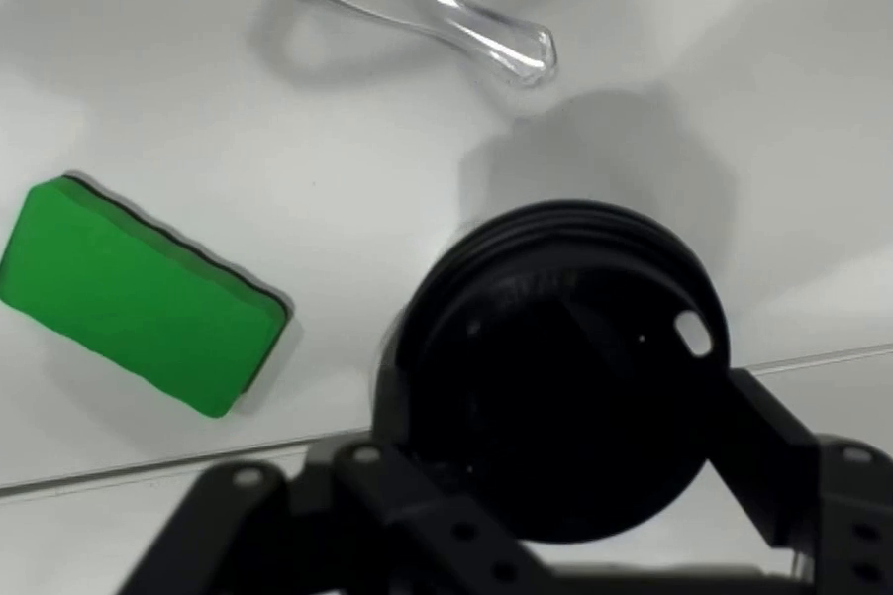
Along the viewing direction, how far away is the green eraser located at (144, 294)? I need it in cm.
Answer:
It's about 28.4 cm away.
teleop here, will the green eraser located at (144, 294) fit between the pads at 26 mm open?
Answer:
No
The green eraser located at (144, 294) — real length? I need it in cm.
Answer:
Best guess, 10.7 cm.
